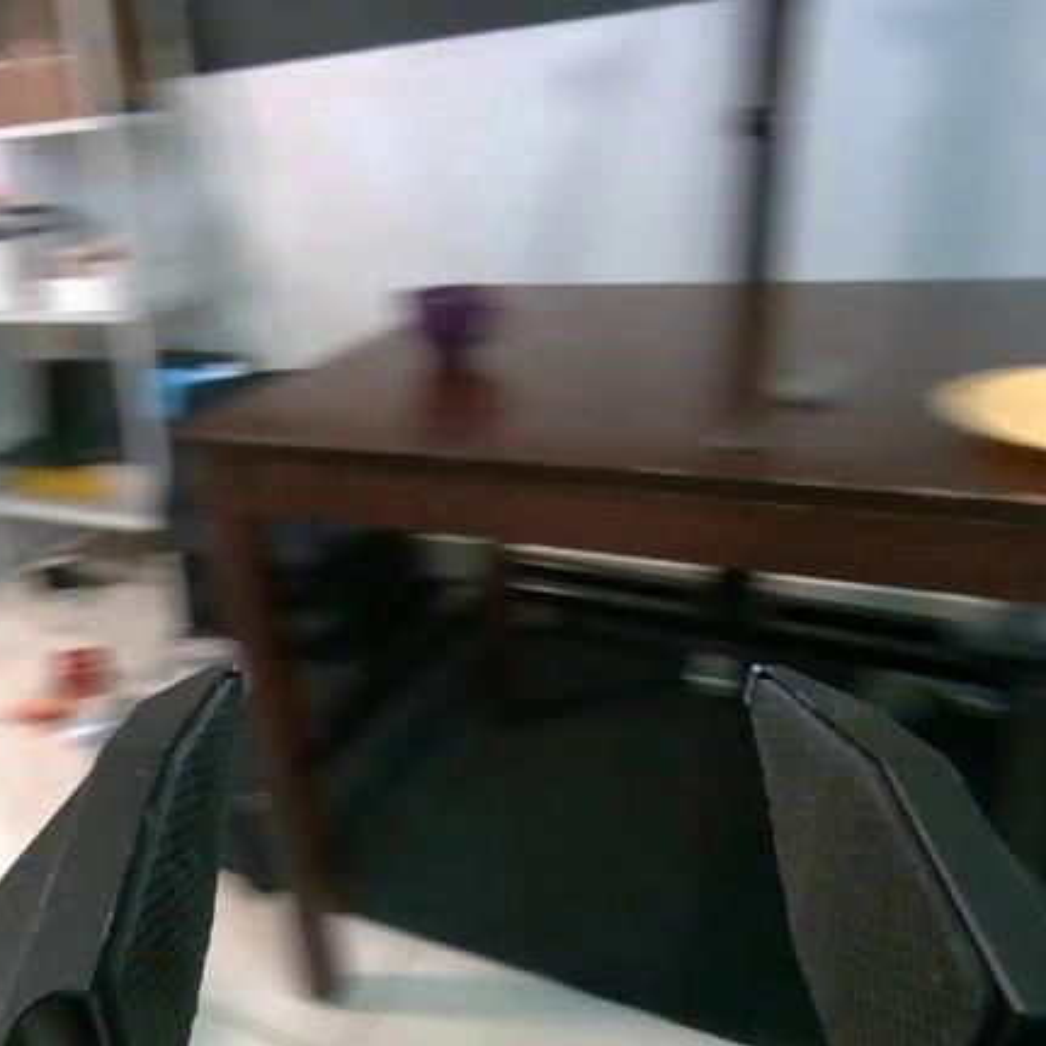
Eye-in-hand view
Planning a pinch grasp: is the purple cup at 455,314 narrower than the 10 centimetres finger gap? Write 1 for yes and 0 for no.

1

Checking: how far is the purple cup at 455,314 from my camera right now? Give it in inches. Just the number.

35.8

